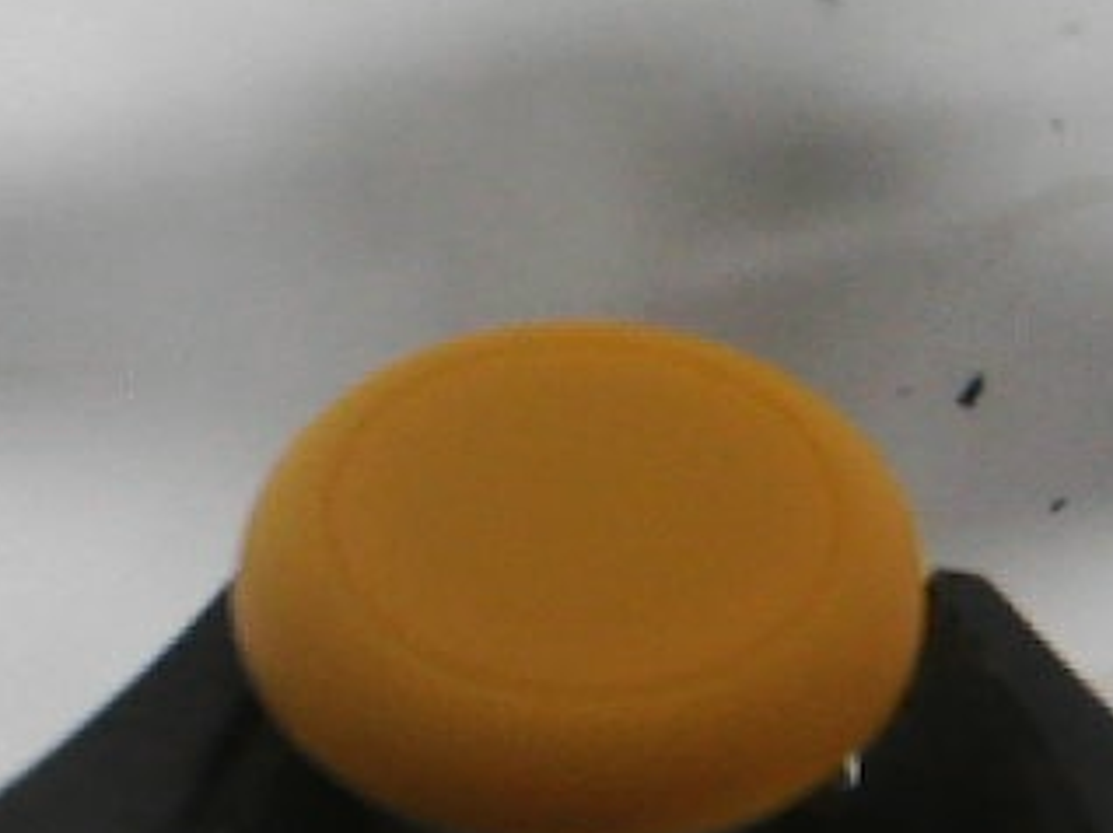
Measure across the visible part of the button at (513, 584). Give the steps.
Real size ≈ 3.7 cm
Edge pixels: (236, 584), (922, 584)
Apparent size = 922 - 236 = 686 px
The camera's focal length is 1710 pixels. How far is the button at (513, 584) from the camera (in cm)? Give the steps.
Depth = focal length × real size / apparent size = 1710 × 3.7 / 686 = 9.2 cm
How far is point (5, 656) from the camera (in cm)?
15.1
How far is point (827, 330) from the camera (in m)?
0.142
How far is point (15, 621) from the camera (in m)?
0.150
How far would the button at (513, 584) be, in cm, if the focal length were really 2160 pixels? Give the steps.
Depth = focal length × real size / apparent size = 2160 × 3.7 / 686 = 11.7 cm
